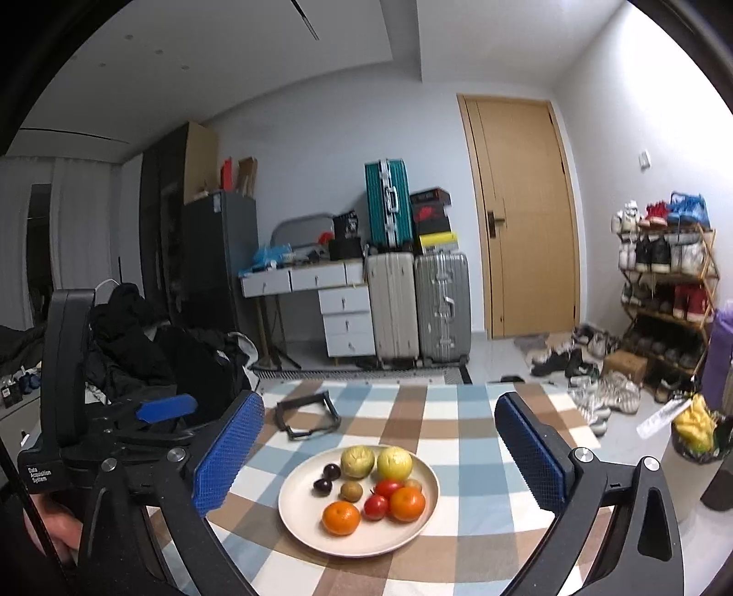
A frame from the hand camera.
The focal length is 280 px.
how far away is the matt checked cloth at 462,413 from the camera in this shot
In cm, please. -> Around 51 centimetres.
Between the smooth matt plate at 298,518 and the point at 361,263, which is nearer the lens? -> The smooth matt plate at 298,518.
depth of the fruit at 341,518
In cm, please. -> Around 25 centimetres.
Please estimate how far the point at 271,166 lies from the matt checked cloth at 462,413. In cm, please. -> Around 290 centimetres.
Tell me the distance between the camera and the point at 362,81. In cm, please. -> Around 217 centimetres.
